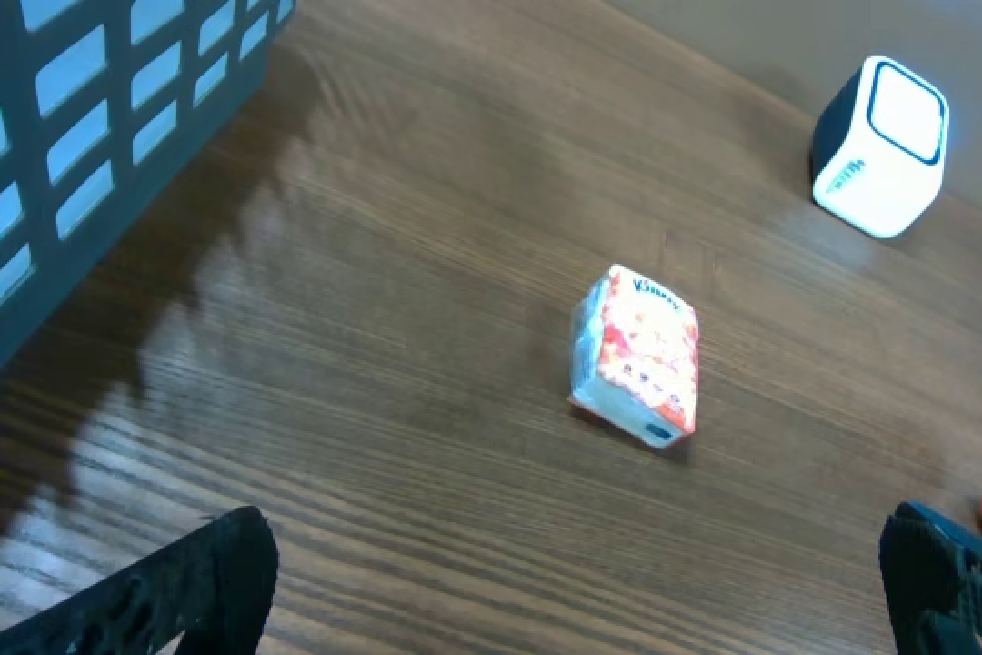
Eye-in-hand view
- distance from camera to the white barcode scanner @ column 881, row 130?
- 44.9 cm
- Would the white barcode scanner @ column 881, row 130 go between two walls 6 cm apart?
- nope
